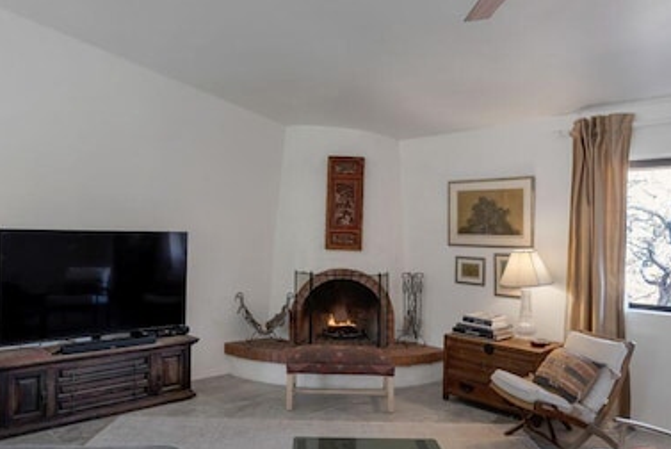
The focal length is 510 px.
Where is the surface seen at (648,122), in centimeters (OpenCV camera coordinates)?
(237, -77, 388)

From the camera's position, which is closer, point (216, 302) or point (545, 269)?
point (545, 269)

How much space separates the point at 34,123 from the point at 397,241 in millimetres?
3519

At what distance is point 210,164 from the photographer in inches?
197

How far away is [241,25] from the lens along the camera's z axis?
3529 millimetres

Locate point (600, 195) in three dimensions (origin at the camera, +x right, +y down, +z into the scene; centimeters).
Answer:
(206, -23, 399)

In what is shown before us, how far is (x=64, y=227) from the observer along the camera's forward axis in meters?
4.16

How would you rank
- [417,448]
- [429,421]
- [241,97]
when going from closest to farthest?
[417,448]
[429,421]
[241,97]

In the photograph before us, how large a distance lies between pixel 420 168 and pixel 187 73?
2511 mm

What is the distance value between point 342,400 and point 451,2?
128 inches

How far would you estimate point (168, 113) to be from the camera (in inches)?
186

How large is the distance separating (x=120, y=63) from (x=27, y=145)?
1027 millimetres

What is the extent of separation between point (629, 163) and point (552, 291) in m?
1.19

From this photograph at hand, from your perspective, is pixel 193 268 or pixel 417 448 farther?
pixel 193 268

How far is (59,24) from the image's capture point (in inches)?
156

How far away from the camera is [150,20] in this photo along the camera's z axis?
366cm

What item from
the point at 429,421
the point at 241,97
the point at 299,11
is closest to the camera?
the point at 299,11

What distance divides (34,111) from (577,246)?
4402 mm

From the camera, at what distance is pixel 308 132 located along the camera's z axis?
544cm

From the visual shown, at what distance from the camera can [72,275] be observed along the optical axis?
3948mm

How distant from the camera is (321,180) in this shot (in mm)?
5394

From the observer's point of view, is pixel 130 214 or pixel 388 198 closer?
pixel 130 214

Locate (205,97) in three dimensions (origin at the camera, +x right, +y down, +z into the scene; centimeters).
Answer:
(-124, -121, 494)
